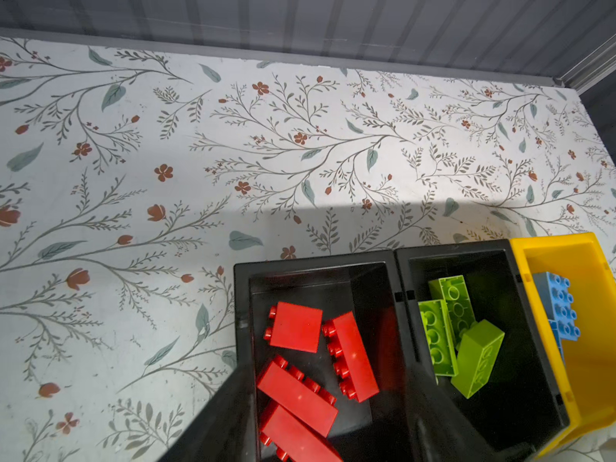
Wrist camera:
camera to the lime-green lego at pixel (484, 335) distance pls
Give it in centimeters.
23 cm
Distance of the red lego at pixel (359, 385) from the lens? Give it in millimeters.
209 mm
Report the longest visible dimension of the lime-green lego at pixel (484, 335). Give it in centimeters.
7 cm
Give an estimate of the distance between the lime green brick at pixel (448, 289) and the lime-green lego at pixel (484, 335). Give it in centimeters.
5 cm
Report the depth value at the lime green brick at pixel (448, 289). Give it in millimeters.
269 mm
